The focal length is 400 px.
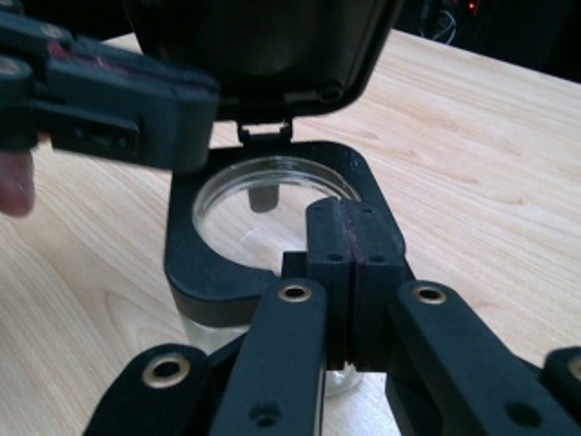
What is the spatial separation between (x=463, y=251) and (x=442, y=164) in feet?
0.285

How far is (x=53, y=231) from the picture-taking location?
0.775ft

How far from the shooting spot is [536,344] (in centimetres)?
18.5

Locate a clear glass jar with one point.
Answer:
[258,206]

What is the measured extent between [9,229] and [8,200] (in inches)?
5.12

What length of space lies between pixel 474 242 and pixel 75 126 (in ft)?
0.698

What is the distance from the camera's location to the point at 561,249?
0.229m

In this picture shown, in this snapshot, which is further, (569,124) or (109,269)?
(569,124)

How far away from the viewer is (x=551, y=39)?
1.225m

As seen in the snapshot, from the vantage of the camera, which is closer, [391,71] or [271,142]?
[271,142]

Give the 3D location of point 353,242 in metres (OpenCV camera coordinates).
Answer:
(0.014, 0.005, 0.087)

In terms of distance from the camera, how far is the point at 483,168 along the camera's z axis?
0.945 ft

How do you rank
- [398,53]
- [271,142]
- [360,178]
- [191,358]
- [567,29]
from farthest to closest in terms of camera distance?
[567,29]
[398,53]
[271,142]
[360,178]
[191,358]

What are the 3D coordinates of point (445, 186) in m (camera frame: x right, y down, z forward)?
(0.109, -0.022, 0.271)

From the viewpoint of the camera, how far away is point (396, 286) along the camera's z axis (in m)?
0.076

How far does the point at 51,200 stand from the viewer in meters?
0.256

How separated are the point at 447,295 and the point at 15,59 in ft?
0.401

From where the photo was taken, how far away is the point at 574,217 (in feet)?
0.821
